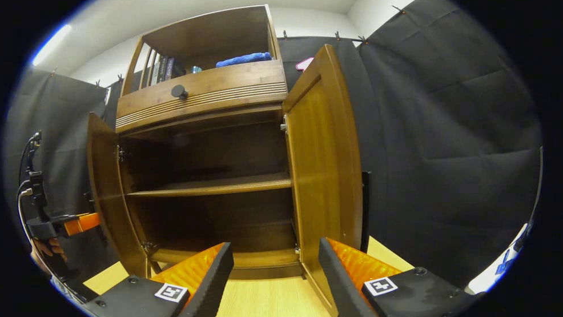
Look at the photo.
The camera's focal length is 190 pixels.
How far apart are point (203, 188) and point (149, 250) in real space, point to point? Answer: 41.4 cm
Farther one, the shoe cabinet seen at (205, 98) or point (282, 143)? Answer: point (282, 143)
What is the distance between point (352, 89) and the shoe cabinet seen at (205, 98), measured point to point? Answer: 89.8 cm
